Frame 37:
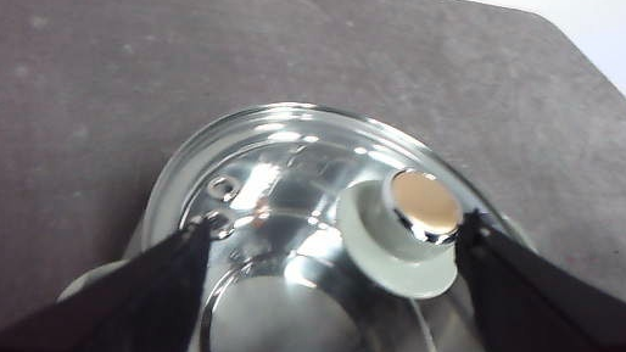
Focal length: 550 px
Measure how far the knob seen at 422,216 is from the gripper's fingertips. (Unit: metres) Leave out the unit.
0.138
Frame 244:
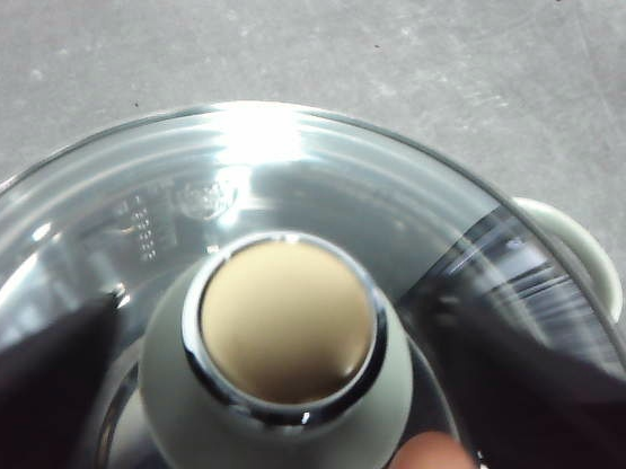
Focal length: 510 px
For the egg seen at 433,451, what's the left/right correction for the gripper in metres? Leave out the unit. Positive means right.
+0.062
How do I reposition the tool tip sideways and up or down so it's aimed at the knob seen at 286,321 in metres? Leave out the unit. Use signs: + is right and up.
+0.002, +0.009
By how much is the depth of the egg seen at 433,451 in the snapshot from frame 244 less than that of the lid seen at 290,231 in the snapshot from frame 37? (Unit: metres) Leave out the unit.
0.179
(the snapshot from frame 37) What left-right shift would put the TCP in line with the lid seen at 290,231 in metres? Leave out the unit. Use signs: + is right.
-0.032
